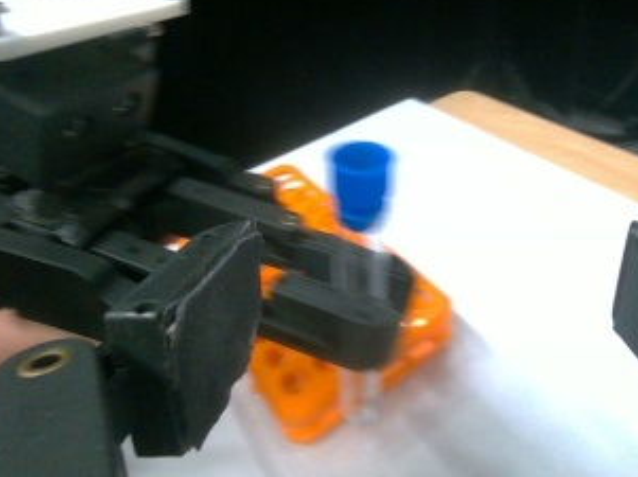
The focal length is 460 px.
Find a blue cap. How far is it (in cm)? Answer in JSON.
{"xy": [359, 157], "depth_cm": 11.7}
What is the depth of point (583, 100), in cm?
153.2
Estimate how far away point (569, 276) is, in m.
0.357
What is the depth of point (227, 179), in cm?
17.6
